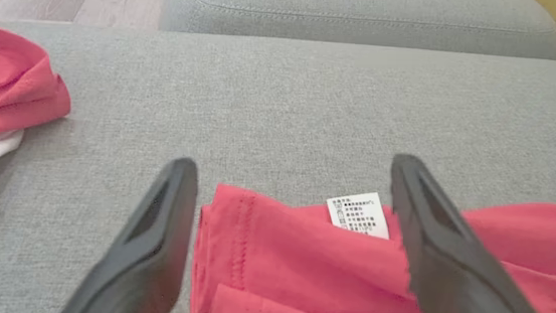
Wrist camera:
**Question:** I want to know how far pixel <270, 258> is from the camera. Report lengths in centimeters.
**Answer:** Close to 21.0 cm.

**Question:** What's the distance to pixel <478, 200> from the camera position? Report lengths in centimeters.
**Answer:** Its depth is about 28.1 cm.

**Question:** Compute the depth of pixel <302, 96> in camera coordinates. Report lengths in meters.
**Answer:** Around 0.356 m.

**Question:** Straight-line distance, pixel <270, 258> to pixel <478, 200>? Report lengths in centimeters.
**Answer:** It's about 13.9 cm.

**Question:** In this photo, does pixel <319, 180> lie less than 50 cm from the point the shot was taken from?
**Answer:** Yep.

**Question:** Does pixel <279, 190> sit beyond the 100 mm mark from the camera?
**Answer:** Yep.

